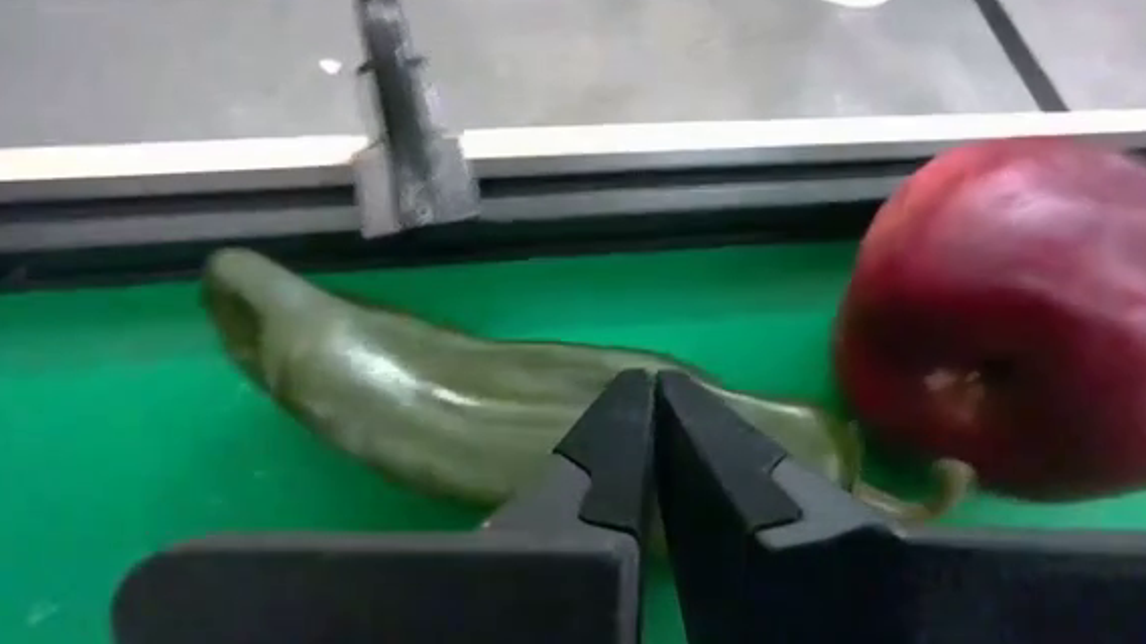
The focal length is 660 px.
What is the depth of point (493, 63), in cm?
118.7
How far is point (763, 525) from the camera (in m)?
0.060
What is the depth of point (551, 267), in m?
0.167
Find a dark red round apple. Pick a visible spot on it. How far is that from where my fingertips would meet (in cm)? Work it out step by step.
Where the fingertips would meet: at (658, 404), depth ≈ 11.0 cm
Dark red round apple: at (1040, 322), depth ≈ 10.2 cm
Ahead = object depth − fingertip depth = 10.2 − 11.0 = -0.8 cm
Right of the fingertips ≈ 5.9 cm
Down from the fingertips ≈ -1.4 cm
Total distance = √(ahead² + right² + down²) = √((-0.8)² + 5.9² + (-1.4)²) = 6.1 cm
